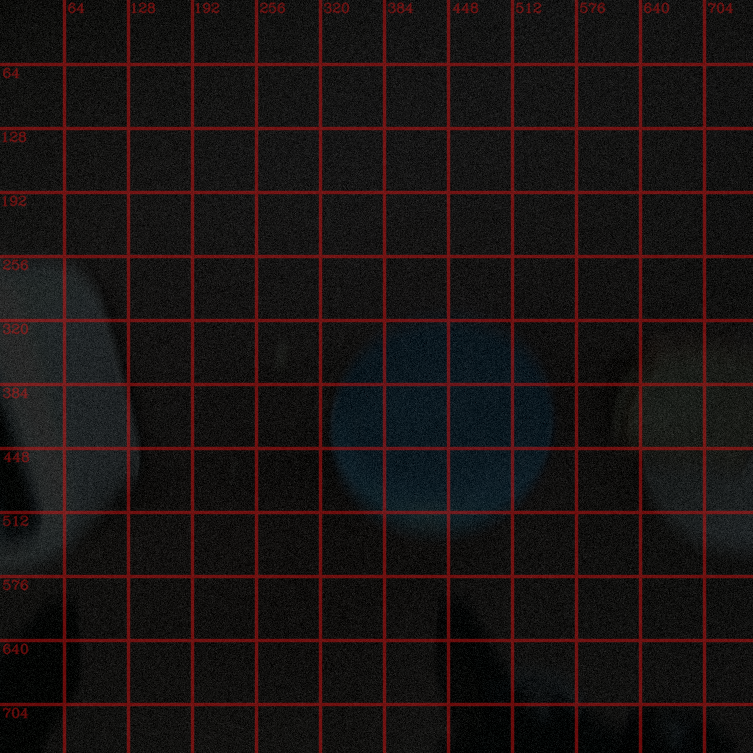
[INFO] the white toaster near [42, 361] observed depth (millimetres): 424
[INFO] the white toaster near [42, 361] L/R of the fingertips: left
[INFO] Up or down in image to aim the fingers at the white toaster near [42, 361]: up
